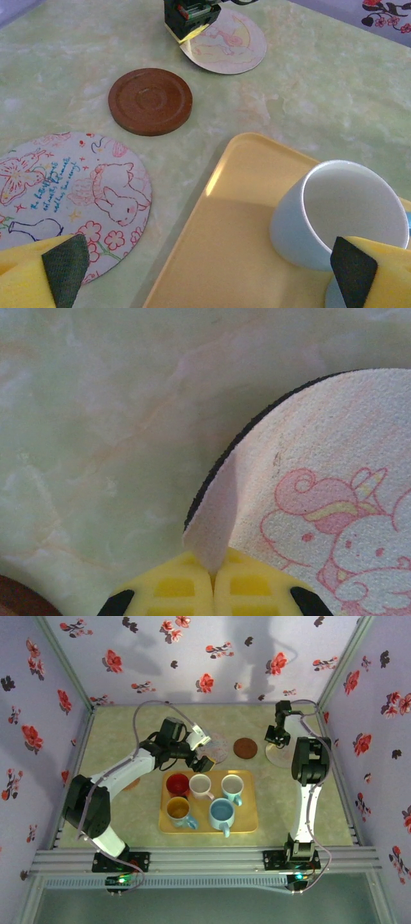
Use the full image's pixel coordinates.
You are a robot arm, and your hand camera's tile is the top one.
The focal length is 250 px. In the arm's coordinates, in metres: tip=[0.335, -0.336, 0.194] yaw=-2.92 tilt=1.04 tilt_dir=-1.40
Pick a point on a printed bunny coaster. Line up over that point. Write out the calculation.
Printed bunny coaster: at (71, 186)
Spot straight below the gripper: (190, 273)
Error right in the image: about -0.135 m
Error up in the image: about 0.082 m
Image right, in the arm's axes = (cos(yaw), sin(yaw)) = (cos(-2.92), sin(-2.92)) = (-0.976, -0.220)
Image up, in the arm's axes = (-sin(yaw), cos(yaw)) = (0.220, -0.976)
Move = error right * image right + error up * image up = -0.135 * (-0.976, -0.220) + 0.082 * (0.220, -0.976) = (0.150, -0.050) m
Target = tip + move = (0.335, -0.336) + (0.150, -0.050) = (0.485, -0.386) m
Length of the move = sqrt(0.150^2 + (-0.050)^2) = 0.158 m
Lined up before the move (within 0.02 m)? 0.158 >= 0.02, so no
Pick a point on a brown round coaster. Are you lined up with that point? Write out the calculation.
Brown round coaster: at (149, 100)
Spot straight below the gripper: (190, 273)
Error right in the image: about -0.066 m
Error up in the image: about 0.207 m
Image right, in the arm's axes = (cos(yaw), sin(yaw)) = (cos(-2.92), sin(-2.92)) = (-0.976, -0.220)
Image up, in the arm's axes = (-sin(yaw), cos(yaw)) = (0.220, -0.976)
Move = error right * image right + error up * image up = -0.066 * (-0.976, -0.220) + 0.207 * (0.220, -0.976) = (0.110, -0.188) m
Target = tip + move = (0.335, -0.336) + (0.110, -0.188) = (0.445, -0.524) m
Length of the move = sqrt(0.110^2 + (-0.188)^2) = 0.218 m
Lined up (within 0.02 m)? 0.218 >= 0.02, so no
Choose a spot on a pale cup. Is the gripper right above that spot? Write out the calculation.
Pale cup: at (340, 215)
Spot straight below the gripper: (190, 273)
Error right in the image: about 0.138 m
Error up in the image: about 0.050 m
Image right, in the arm's axes = (cos(yaw), sin(yaw)) = (cos(-2.92), sin(-2.92)) = (-0.976, -0.220)
Image up, in the arm's axes = (-sin(yaw), cos(yaw)) = (0.220, -0.976)
Move = error right * image right + error up * image up = 0.138 * (-0.976, -0.220) + 0.050 * (0.220, -0.976) = (-0.124, -0.079) m
Target = tip + move = (0.335, -0.336) + (-0.124, -0.079) = (0.211, -0.415) m
Length of the move = sqrt((-0.124)^2 + (-0.079)^2) = 0.147 m
Lined up (within 0.02 m)? 0.147 >= 0.02, so no
